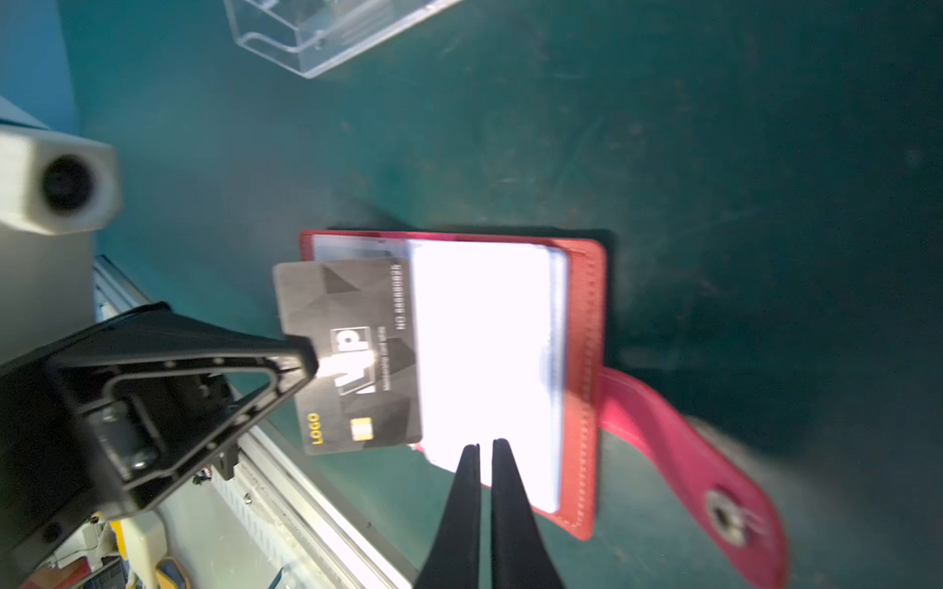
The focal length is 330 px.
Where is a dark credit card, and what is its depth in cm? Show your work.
Location: (345, 303)
Edge pixels: (340, 261), (356, 450)
Span in the image = √((356 - 340)² + (450 - 261)²) = 190 px
Real span ≈ 8.1 cm
Depth = focal length · real span / span in the image = 330 · 8.1 / 190 = 14.1 cm
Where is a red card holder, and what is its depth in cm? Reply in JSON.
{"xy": [587, 254], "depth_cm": 10.8}
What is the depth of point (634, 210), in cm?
10.1
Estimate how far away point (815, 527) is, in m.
0.091
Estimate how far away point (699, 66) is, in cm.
8.8
